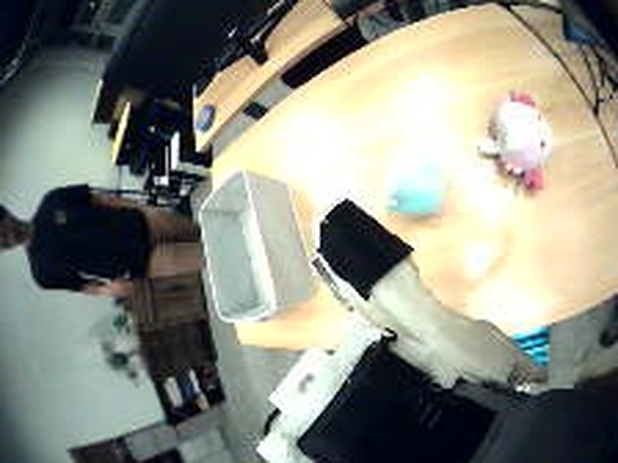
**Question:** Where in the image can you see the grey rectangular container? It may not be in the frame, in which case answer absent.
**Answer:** <249, 243>

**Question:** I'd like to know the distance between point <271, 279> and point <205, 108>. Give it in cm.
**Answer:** 78 centimetres

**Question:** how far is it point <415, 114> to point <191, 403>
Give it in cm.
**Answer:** 304 centimetres

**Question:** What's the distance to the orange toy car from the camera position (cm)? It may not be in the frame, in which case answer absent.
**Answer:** absent

